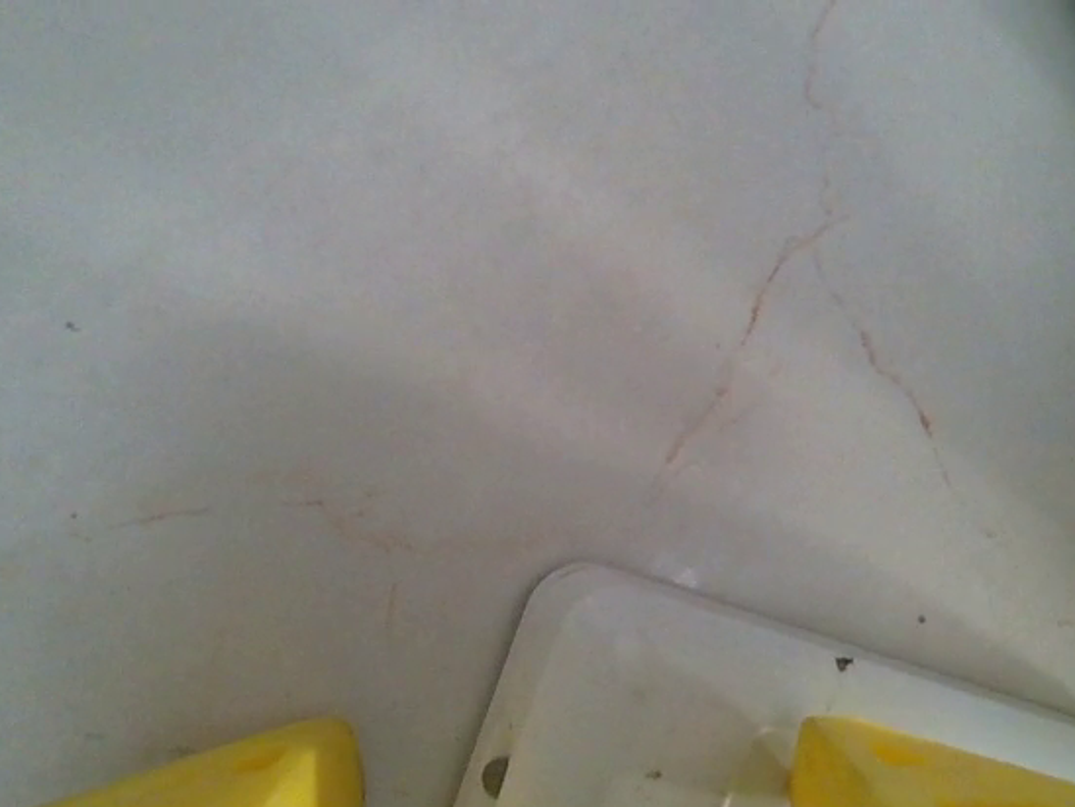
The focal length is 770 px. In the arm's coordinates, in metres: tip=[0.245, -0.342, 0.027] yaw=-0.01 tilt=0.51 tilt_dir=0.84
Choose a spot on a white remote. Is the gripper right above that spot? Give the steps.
White remote: pixel (622, 727)
Where the gripper would land: (577, 757)
Gap right in the picture: about 0.004 m
Gap up in the picture: about 0.005 m
Picture right, in the arm's axes = (cos(yaw), sin(yaw)) = (cos(-0.01), sin(-0.01)) = (1.000, -0.010)
Picture up, in the arm's axes = (-sin(yaw), cos(yaw)) = (0.010, 1.000)
Move = gap right * picture right + gap up * picture up = 0.004 * (1.000, -0.010) + 0.005 * (0.010, 1.000) = (0.004, 0.005) m
New position = tip + move = (0.245, -0.342) + (0.004, 0.005) = (0.249, -0.337) m
Distance to move = sqrt(0.004^2 + 0.005^2) = 0.006 m
Lined up (within 0.02 m)? 0.006 < 0.02, so yes
